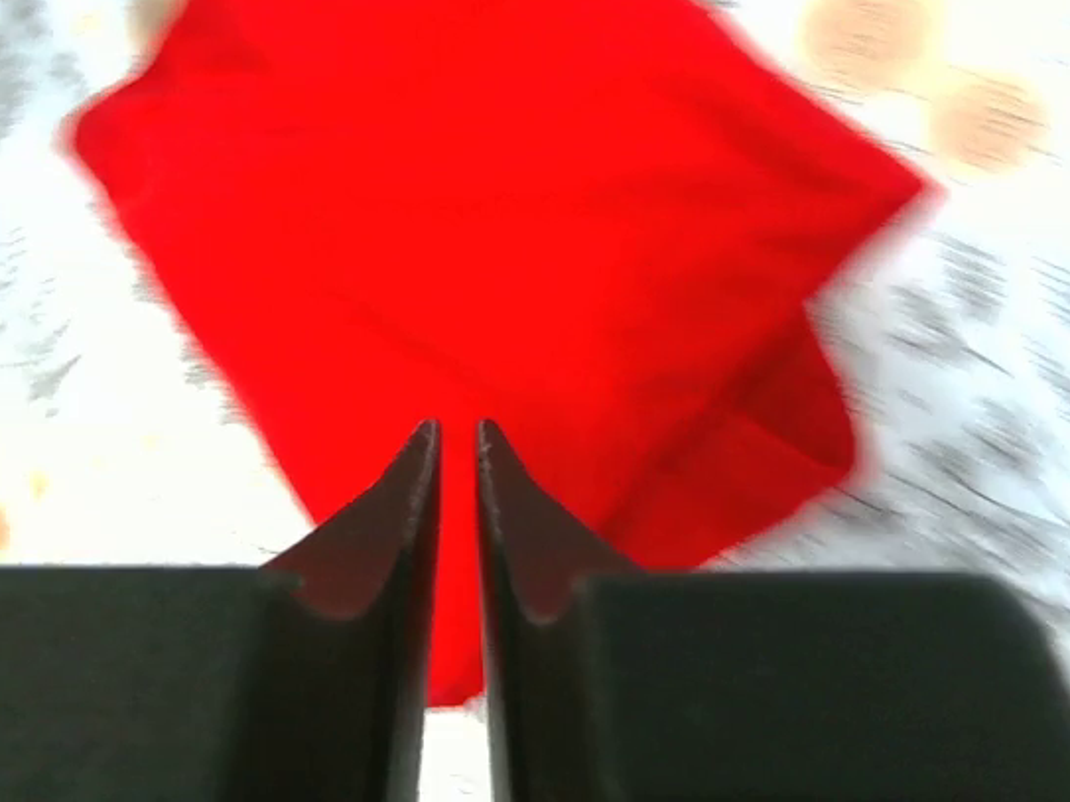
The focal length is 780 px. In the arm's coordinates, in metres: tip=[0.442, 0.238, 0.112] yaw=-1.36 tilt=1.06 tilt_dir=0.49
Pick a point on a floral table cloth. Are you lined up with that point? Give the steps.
Floral table cloth: at (32, 412)
Going straight down, the gripper lands at: (588, 435)
Error right in the picture ≈ -0.279 m
Error up in the picture ≈ 0.010 m
Picture right, in the arm's axes = (cos(yaw), sin(yaw)) = (cos(-1.36), sin(-1.36)) = (0.209, -0.978)
Picture up, in the arm's axes = (-sin(yaw), cos(yaw)) = (0.978, 0.209)
Move = error right · picture right + error up · picture up = -0.279 · (0.209, -0.978) + 0.010 · (0.978, 0.209) = (-0.049, 0.275) m
New position = tip + move = (0.442, 0.238) + (-0.049, 0.275) = (0.393, 0.513) m
Distance to move = √((-0.049)² + 0.275²) = 0.279 m
Lined up (within 0.02 m)? 0.279 ≥ 0.02, so no
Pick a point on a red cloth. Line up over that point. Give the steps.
Red cloth: at (434, 162)
Going straight down, the gripper lands at: (588, 435)
Error right in the picture ≈ -0.048 m
Error up in the picture ≈ 0.087 m
Picture right, in the arm's axes = (cos(yaw), sin(yaw)) = (cos(-1.36), sin(-1.36)) = (0.209, -0.978)
Picture up, in the arm's axes = (-sin(yaw), cos(yaw)) = (0.978, 0.209)
Move = error right · picture right + error up · picture up = -0.048 · (0.209, -0.978) + 0.087 · (0.978, 0.209) = (0.075, 0.065) m
New position = tip + move = (0.442, 0.238) + (0.075, 0.065) = (0.517, 0.303) m
Distance to move = √(0.075² + 0.065²) = 0.099 m
Lined up already (within 0.02 m)? 0.099 ≥ 0.02, so no
